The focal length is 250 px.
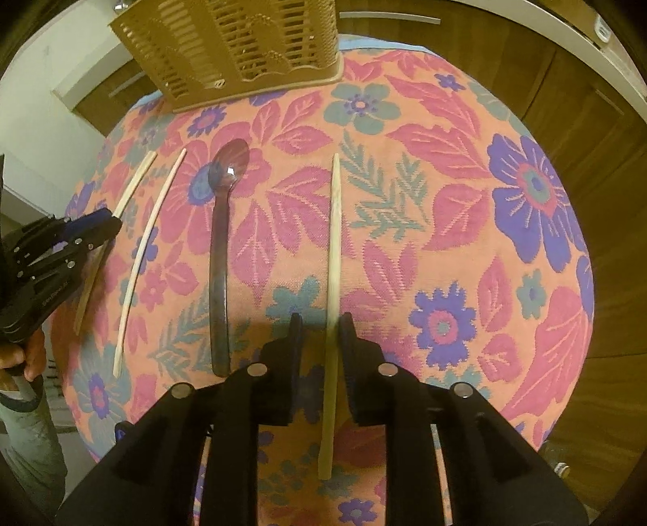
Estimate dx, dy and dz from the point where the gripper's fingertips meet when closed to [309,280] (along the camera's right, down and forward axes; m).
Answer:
(-0.008, -0.027, 0.008)

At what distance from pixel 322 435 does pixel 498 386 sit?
0.106 meters

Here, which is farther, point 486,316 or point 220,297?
point 220,297

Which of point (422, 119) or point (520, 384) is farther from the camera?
point (422, 119)

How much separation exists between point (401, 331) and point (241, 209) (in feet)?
0.401

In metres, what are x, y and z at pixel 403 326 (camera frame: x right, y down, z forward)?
(0.043, 0.033, 0.124)

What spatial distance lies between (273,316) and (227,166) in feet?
0.377

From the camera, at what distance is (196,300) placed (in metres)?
0.143

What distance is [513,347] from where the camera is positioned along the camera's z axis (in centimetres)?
11.0

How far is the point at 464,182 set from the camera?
0.139m

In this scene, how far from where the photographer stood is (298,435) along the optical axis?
115 mm

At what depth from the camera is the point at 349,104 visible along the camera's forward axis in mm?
167

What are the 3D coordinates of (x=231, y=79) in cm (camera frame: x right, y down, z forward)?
(-8.2, -16.6, 16.7)

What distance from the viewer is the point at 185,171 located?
0.173 meters

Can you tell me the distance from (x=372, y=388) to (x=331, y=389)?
54 millimetres

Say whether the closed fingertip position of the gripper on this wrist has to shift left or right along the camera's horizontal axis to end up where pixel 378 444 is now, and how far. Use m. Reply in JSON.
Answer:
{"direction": "right", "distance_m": 0.030}

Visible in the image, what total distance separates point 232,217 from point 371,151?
0.103 m

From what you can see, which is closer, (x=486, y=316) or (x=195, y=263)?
(x=486, y=316)

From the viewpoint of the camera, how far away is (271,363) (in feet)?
0.271

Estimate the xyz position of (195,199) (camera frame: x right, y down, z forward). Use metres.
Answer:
(-0.094, -0.047, 0.163)

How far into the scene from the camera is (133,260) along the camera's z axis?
15.9cm

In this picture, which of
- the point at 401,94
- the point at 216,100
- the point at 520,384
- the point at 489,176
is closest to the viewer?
the point at 520,384

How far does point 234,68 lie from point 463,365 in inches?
10.87

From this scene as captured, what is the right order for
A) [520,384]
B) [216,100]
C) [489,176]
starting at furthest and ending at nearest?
[216,100] > [489,176] > [520,384]

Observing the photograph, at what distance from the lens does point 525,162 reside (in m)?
0.137

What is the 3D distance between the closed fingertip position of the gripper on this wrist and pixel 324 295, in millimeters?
20

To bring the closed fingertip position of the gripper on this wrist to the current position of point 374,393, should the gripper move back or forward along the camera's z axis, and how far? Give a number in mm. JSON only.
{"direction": "back", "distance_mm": 57}
